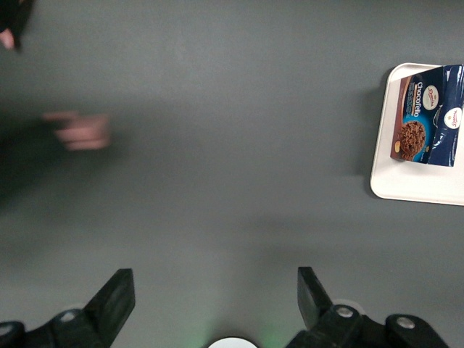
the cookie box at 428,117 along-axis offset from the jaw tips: 28 cm
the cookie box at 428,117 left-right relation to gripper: Right
